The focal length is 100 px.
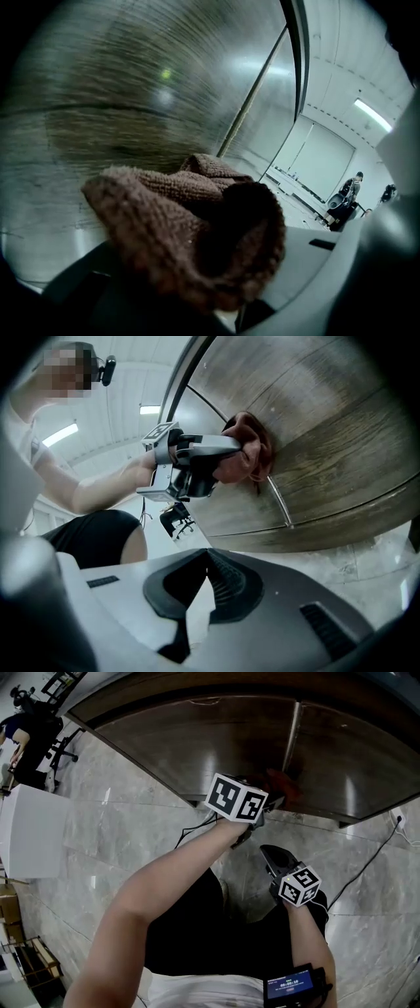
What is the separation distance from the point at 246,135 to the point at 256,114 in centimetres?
2.7

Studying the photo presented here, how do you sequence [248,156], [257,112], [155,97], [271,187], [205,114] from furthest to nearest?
[271,187] → [248,156] → [257,112] → [205,114] → [155,97]

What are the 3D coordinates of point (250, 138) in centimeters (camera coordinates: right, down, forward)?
(5.5, -3.9, 12.8)

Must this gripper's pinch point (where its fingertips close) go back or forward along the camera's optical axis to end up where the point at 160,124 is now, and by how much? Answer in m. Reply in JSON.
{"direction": "back", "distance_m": 0.062}

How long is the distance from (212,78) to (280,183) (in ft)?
11.192

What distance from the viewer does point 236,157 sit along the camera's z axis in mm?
136

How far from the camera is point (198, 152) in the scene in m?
0.100

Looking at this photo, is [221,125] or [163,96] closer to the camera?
[163,96]

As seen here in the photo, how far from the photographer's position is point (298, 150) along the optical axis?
2.551m

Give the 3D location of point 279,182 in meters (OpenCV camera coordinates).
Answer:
(2.181, 0.514, 2.801)

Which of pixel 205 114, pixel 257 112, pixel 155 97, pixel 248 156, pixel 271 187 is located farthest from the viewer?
pixel 271 187

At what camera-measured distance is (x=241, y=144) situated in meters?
0.117

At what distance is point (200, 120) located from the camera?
0.063 meters

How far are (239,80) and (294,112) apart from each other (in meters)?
0.322

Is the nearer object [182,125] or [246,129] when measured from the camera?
[182,125]

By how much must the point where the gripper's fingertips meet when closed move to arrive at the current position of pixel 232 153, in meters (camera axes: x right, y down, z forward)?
(0.018, -0.070, 0.012)

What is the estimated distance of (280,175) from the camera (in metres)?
2.834

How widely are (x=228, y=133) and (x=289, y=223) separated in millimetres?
1501

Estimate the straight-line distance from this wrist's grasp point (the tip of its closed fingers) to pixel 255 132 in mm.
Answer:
115

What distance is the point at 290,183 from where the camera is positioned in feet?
8.547

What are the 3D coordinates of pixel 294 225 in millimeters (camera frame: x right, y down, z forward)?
(1052, 760, 935)

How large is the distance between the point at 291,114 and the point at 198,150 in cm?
30.4

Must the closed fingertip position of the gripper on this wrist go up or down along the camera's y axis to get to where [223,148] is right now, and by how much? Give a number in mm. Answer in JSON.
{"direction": "up", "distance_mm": 73}

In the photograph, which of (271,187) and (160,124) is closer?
(160,124)

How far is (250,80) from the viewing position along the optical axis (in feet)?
0.214

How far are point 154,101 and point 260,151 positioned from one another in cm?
20.3

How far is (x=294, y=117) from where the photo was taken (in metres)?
0.281
